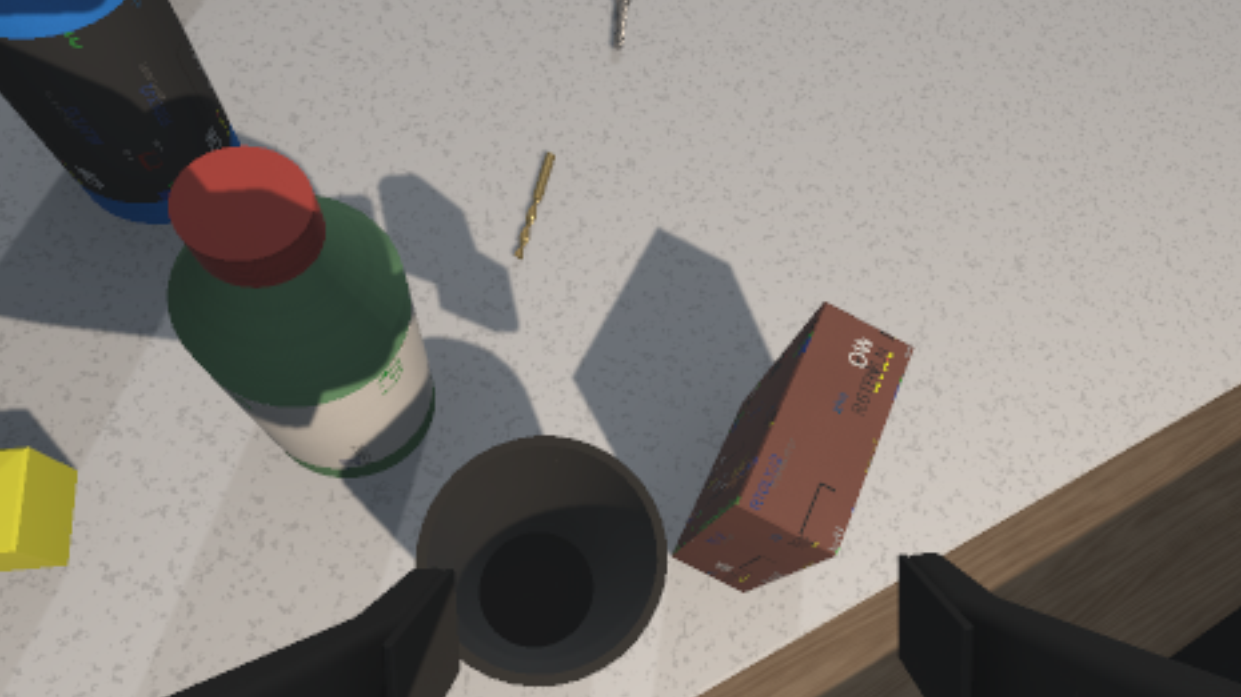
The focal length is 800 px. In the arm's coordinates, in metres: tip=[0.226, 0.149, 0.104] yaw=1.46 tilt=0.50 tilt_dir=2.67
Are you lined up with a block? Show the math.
Block: pixel (4, 511)
Spot straight below the gripper: (616, 639)
Error right in the image ≈ -0.182 m
Error up in the image ≈ 0.042 m
Image right, in the arm's axes = (cos(yaw), sin(yaw)) = (cos(1.46), sin(1.46)) = (0.111, 0.994)
Image up, in the arm's axes = (-sin(yaw), cos(yaw)) = (-0.994, 0.111)
Move = error right × image right + error up × image up = -0.182 × (0.111, 0.994) + 0.042 × (-0.994, 0.111) = (-0.062, -0.176) m
New position = tip + move = (0.226, 0.149) + (-0.062, -0.176) = (0.164, -0.027) m
Distance to move = √((-0.062)² + (-0.176)²) = 0.187 m
Lined up (within 0.02 m)? 0.187 ≥ 0.02, so no
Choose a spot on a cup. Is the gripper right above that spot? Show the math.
Cup: pixel (545, 559)
Spot straight below the gripper: (616, 639)
Error right in the image ≈ -0.018 m
Error up in the image ≈ 0.032 m
Image right, in the arm's axes = (cos(yaw), sin(yaw)) = (cos(1.46), sin(1.46)) = (0.111, 0.994)
Image up, in the arm's axes = (-sin(yaw), cos(yaw)) = (-0.994, 0.111)
Move = error right × image right + error up × image up = -0.018 × (0.111, 0.994) + 0.032 × (-0.994, 0.111) = (-0.034, -0.014) m
New position = tip + move = (0.226, 0.149) + (-0.034, -0.014) = (0.192, 0.135) m
Distance to move = √((-0.034)² + (-0.014)²) = 0.037 m
Lined up (within 0.02 m)? 0.037 ≥ 0.02, so no
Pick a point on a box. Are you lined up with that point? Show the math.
Box: pixel (796, 455)
Spot straight below the gripper: (616, 639)
Error right in the image ≈ 0.050 m
Error up in the image ≈ 0.049 m
Image right, in the arm's axes = (cos(yaw), sin(yaw)) = (cos(1.46), sin(1.46)) = (0.111, 0.994)
Image up, in the arm's axes = (-sin(yaw), cos(yaw)) = (-0.994, 0.111)
Move = error right × image right + error up × image up = 0.050 × (0.111, 0.994) + 0.049 × (-0.994, 0.111) = (-0.043, 0.055) m
New position = tip + move = (0.226, 0.149) + (-0.043, 0.055) = (0.183, 0.204) m
Distance to move = √((-0.043)² + 0.055²) = 0.070 m
Lined up (within 0.02 m)? 0.070 ≥ 0.02, so no
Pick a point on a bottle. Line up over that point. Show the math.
Bottle: pixel (297, 313)
Spot straight below the gripper: (616, 639)
Error right in the image ≈ -0.084 m
Error up in the image ≈ 0.077 m
Image right, in the arm's axes = (cos(yaw), sin(yaw)) = (cos(1.46), sin(1.46)) = (0.111, 0.994)
Image up, in the arm's axes = (-sin(yaw), cos(yaw)) = (-0.994, 0.111)
Move = error right × image right + error up × image up = -0.084 × (0.111, 0.994) + 0.077 × (-0.994, 0.111) = (-0.086, -0.075) m
New position = tip + move = (0.226, 0.149) + (-0.086, -0.075) = (0.140, 0.074) m
Distance to move = √((-0.086)² + (-0.075)²) = 0.114 m
Lined up already (within 0.02 m)? 0.114 ≥ 0.02, so no
